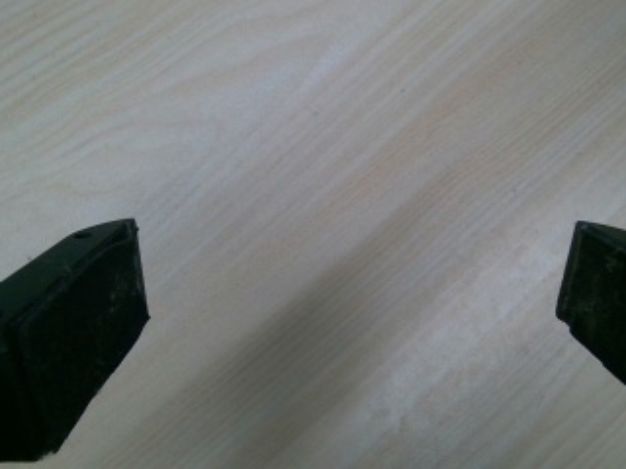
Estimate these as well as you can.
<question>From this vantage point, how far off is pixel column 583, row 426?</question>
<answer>Roughly 15.6 cm</answer>
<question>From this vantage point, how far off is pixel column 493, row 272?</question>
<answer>Roughly 16.4 cm</answer>
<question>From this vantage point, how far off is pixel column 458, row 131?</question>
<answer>Roughly 17.3 cm</answer>
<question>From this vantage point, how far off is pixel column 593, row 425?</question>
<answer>Roughly 15.7 cm</answer>
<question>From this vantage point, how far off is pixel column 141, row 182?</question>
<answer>Roughly 16.0 cm</answer>
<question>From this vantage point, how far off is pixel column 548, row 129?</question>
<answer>Roughly 17.6 cm</answer>
